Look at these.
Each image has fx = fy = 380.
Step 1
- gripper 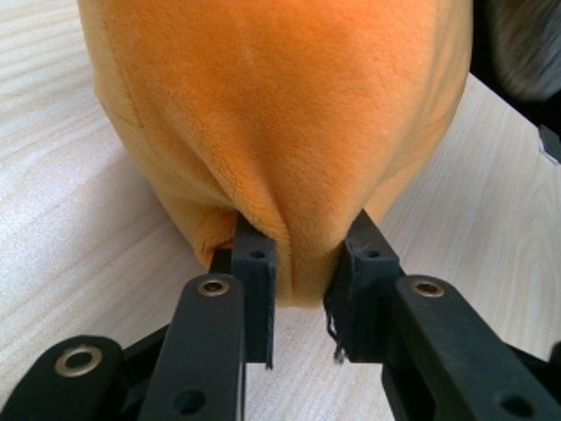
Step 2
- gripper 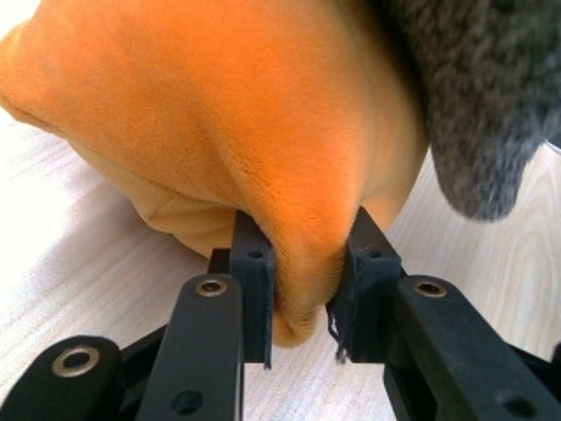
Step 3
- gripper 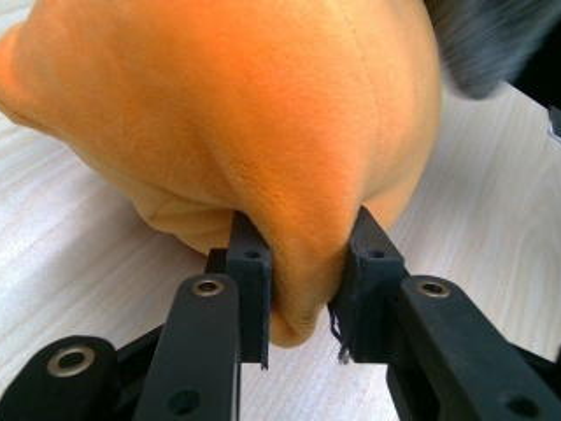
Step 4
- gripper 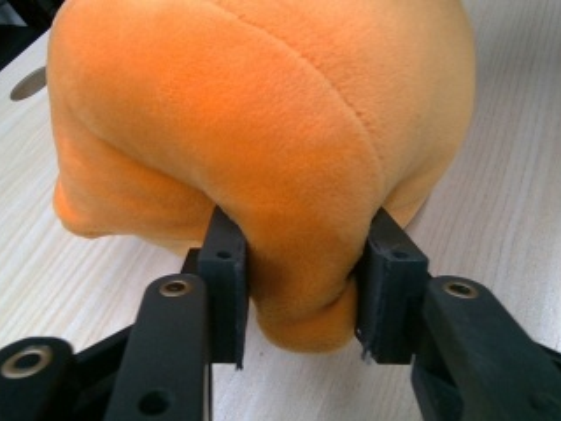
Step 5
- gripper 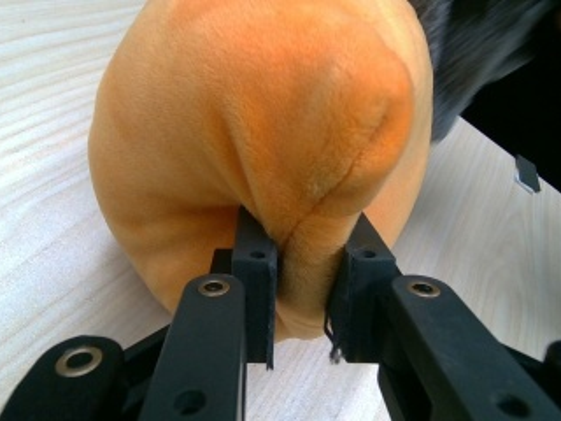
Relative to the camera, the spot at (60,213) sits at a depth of 15.4 centimetres.
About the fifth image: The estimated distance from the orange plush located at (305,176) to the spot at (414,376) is 4.1 centimetres.
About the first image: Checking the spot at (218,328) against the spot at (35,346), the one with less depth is the spot at (218,328).
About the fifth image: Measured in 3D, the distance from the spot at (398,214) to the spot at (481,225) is 20.3 centimetres.
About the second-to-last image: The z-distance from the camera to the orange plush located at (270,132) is 6.9 centimetres.
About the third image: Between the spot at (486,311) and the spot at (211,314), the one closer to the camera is the spot at (211,314).
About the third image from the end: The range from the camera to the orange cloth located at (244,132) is 7.1 centimetres.
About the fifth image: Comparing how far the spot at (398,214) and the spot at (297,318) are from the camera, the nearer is the spot at (297,318).
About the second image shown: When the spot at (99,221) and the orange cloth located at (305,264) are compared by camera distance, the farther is the spot at (99,221).
